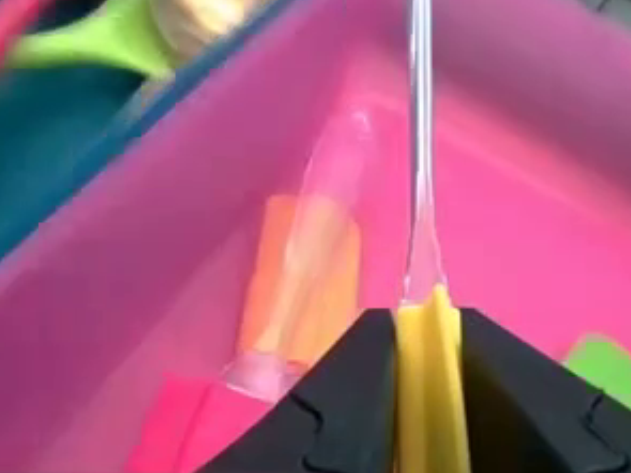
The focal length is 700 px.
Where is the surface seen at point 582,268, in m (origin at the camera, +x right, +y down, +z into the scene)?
(0.096, 0.011, 0.243)

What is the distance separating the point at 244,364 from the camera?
188 mm

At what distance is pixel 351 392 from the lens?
74mm

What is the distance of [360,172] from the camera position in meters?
0.238

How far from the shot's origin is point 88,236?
143mm

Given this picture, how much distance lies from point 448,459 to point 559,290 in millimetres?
168

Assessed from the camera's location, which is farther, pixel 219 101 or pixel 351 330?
pixel 219 101

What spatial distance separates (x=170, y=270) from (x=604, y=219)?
6.45 inches

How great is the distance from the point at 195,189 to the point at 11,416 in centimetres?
6.8

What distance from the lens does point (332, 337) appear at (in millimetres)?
199

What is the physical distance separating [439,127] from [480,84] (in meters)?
0.024

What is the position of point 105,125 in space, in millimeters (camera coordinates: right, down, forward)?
(-69, -37, 233)

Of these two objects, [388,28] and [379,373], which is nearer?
[379,373]

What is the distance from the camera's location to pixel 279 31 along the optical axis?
183 mm

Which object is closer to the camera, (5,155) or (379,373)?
(379,373)

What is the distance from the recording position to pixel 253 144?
0.669ft

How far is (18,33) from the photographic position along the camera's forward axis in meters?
0.216

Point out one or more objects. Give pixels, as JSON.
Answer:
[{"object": "yellow-headed spatula", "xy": [422, 287]}]
